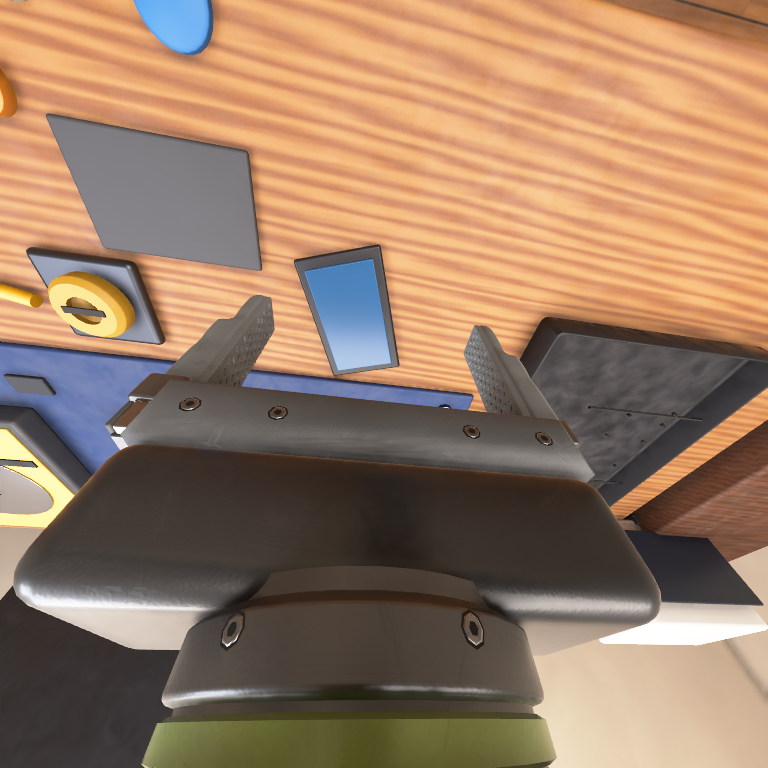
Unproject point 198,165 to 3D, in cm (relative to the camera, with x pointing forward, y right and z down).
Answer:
(31.3, -20.6, -24.2)

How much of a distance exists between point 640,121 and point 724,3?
3.139 ft

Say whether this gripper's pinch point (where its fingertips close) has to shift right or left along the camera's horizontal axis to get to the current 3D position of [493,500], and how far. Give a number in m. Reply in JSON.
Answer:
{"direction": "right", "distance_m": 0.029}

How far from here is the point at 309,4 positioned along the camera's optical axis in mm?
250

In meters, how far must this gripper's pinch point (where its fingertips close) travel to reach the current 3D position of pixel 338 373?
0.346

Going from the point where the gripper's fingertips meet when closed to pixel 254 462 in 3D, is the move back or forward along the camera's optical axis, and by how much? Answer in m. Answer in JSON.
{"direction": "back", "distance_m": 0.102}

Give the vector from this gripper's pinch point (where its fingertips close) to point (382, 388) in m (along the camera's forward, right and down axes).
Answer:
(0.355, 0.003, 0.041)

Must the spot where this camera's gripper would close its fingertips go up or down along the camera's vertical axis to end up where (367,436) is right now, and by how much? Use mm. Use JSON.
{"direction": "down", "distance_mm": 45}

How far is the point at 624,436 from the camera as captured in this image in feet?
2.043

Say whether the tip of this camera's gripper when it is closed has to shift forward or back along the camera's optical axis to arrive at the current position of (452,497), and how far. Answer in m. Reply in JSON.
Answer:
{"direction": "back", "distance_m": 0.102}

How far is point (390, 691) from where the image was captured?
31mm

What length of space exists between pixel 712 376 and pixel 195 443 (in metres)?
0.789

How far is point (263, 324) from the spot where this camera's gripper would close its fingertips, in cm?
5.8

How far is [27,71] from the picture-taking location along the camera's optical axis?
273 mm

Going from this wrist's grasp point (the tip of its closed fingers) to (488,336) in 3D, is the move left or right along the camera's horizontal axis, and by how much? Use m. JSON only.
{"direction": "right", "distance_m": 0.061}

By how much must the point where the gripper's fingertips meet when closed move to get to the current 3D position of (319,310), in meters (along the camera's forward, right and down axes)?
(0.257, -0.090, -0.076)

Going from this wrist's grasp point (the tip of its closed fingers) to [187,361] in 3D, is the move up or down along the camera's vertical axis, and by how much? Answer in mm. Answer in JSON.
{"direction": "down", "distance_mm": 24}

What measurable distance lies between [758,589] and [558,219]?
2040mm

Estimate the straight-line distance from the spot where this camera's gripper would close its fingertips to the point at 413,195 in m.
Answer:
0.268

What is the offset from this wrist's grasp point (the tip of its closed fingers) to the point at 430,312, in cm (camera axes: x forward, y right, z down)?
(27.5, 7.7, -7.8)
